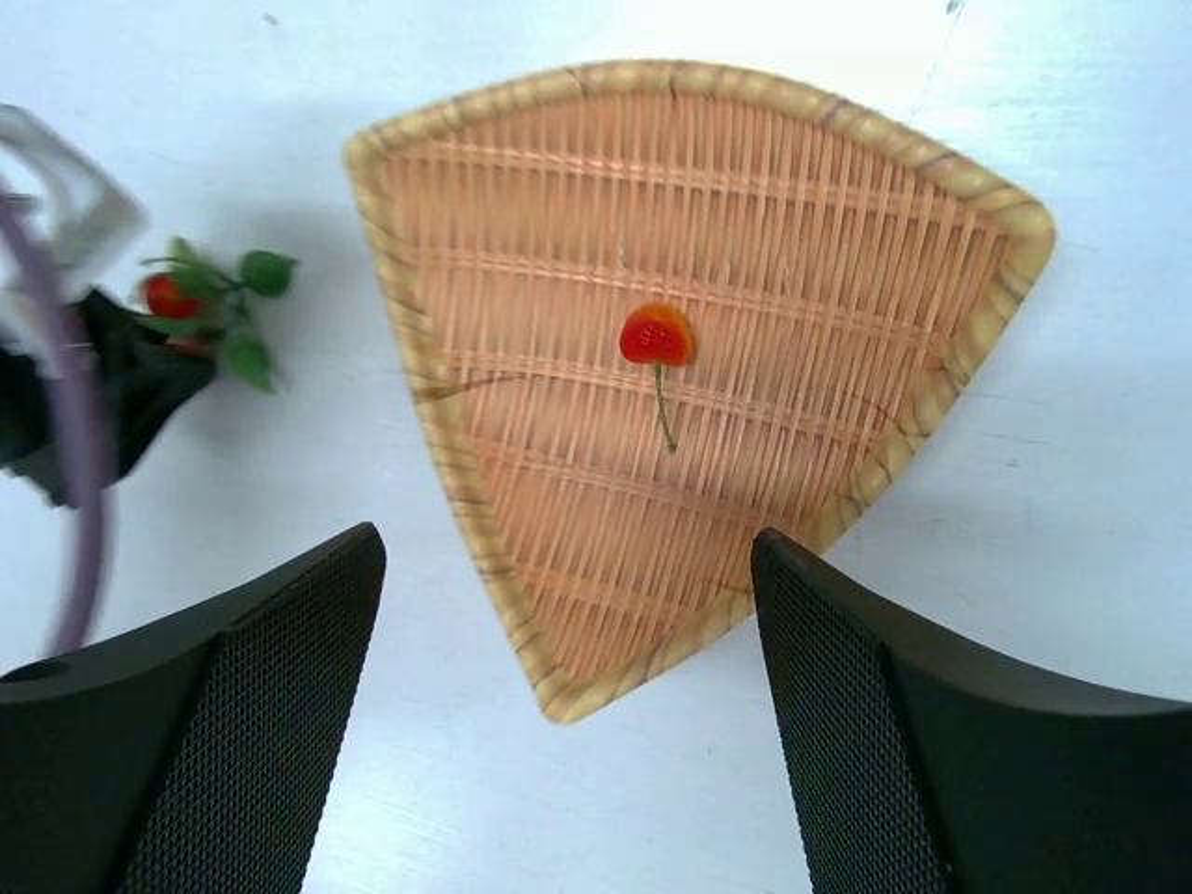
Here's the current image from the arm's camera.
<question>How much is the width of the shallow orange-tan woven basket @ 846,265?</question>
<answer>21.8cm</answer>
<question>Do you think the red berry @ 168,302 or the shallow orange-tan woven basket @ 846,265 is closer to the camera?</question>
<answer>Going with the shallow orange-tan woven basket.</answer>
